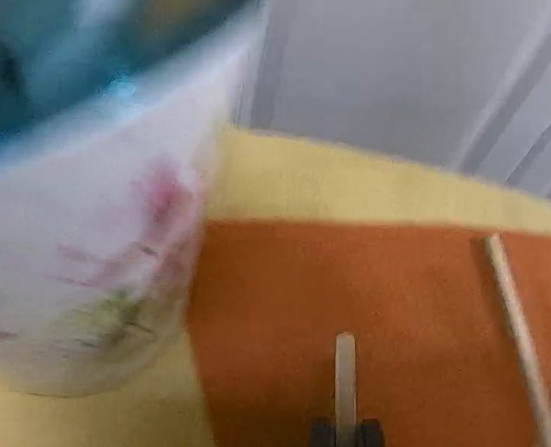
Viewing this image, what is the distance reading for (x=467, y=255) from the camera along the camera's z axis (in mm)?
197

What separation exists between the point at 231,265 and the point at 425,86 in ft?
1.379

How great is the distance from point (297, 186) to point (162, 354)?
0.308ft

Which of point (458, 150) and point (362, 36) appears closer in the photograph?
point (362, 36)

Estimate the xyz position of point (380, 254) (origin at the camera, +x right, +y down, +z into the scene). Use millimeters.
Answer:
(43, 12, 189)

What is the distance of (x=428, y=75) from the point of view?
1.626ft

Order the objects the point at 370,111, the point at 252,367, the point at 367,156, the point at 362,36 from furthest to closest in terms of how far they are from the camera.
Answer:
the point at 370,111 > the point at 362,36 > the point at 367,156 > the point at 252,367

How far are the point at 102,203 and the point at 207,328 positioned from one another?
9.9cm

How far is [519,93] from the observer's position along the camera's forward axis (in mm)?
494

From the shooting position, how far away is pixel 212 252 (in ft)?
0.589

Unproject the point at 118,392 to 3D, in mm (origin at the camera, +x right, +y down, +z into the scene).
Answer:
(-54, 53, 142)

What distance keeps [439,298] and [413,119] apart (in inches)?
16.40

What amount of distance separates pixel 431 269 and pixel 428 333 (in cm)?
3.1

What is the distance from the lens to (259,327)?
16.3cm

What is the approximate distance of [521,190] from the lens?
63.1 centimetres

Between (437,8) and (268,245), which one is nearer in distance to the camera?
(268,245)

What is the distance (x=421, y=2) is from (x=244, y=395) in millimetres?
426

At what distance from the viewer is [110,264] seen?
0.084 meters

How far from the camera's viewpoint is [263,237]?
187mm

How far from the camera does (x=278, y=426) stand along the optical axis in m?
0.141

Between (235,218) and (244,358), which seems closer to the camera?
(244,358)

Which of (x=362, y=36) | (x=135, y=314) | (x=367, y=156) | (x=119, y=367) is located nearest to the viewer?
(x=135, y=314)

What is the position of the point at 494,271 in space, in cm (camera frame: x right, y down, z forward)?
(9.8, 1.9, 19.3)
